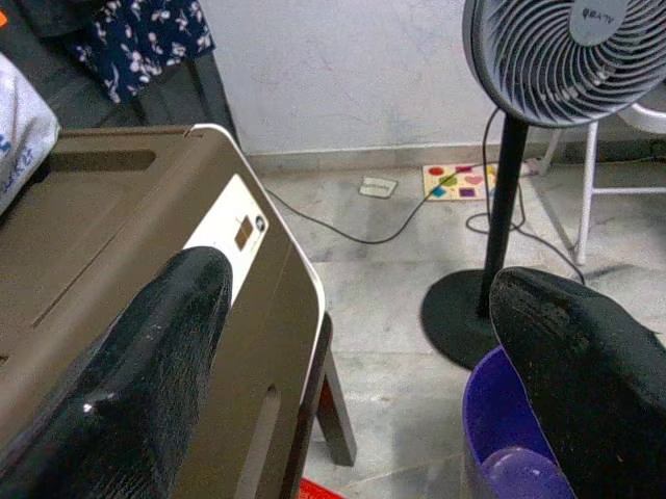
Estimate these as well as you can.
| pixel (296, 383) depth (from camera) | 333 millimeters |
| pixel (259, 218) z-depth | 322 millimeters |
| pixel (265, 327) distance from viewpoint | 303 millimeters |
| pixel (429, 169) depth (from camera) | 1404 millimeters |
